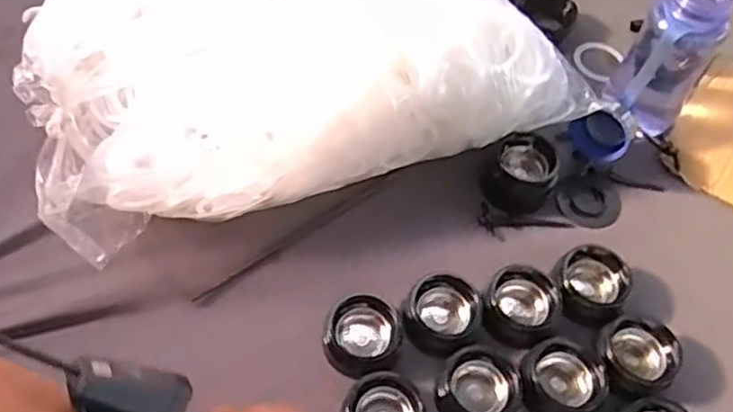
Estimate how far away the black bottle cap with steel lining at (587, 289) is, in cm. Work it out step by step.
Edges: (591, 244), (591, 325)
Physical size ~ 7.2 cm
Size in the image = 325 - 244 = 81 px
Focal length ~ 680 px
Depth = focal length * physical size / size in the image = 680 * 7.2 / 81 = 60.4 cm
